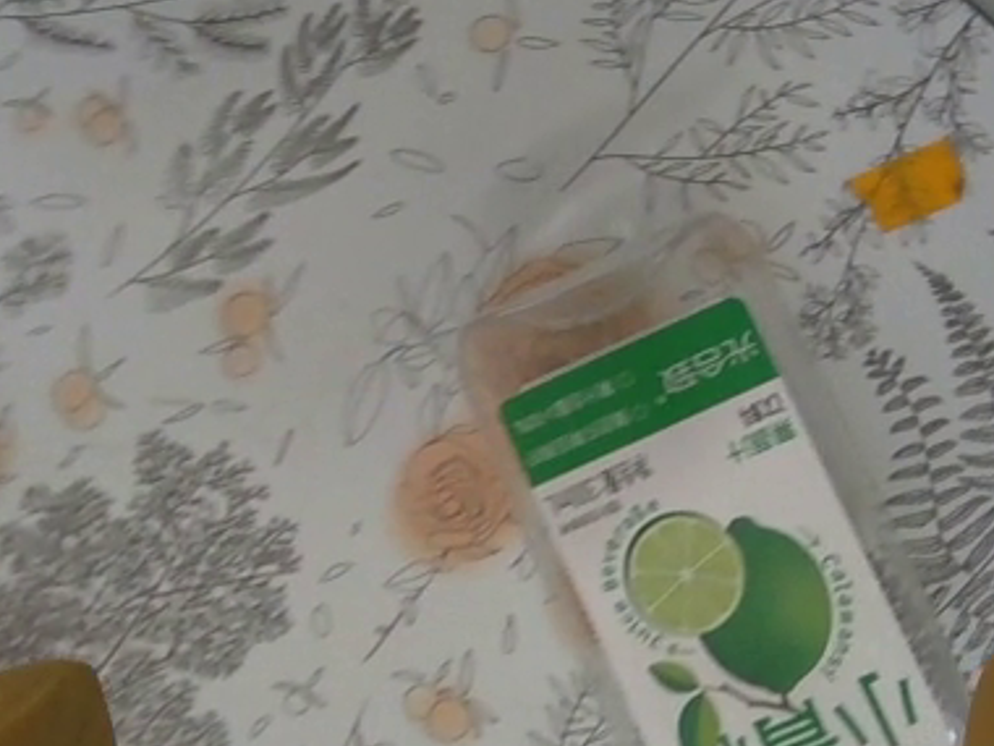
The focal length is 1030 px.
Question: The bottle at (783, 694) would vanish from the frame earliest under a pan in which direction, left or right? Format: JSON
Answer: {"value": "left"}

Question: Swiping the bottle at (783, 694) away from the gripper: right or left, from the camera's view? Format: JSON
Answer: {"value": "right"}

